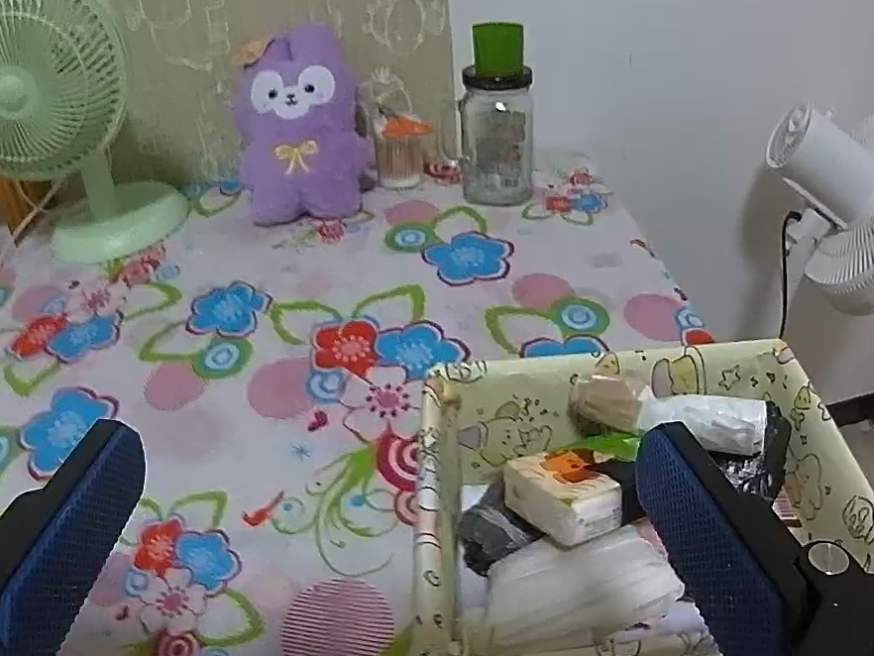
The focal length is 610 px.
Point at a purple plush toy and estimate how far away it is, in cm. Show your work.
Position in the image: (302, 160)
Edge pixels: (238, 129), (354, 118)
Apparent size = sqrt((354 - 238)^2 + (129 - 118)^2) = 117 px
True size ≈ 12.6 cm
Distance from the camera = focal length * true size / apparent size = 610 * 12.6 / 117 = 65.7 cm
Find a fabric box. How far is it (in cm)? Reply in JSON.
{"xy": [484, 414], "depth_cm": 29.7}
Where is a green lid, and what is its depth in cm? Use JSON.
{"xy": [500, 43], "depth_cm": 56.5}
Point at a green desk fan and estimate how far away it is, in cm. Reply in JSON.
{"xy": [27, 48], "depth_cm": 45.4}
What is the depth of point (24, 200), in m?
0.729
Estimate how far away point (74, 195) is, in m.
0.768
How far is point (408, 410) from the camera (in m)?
0.402
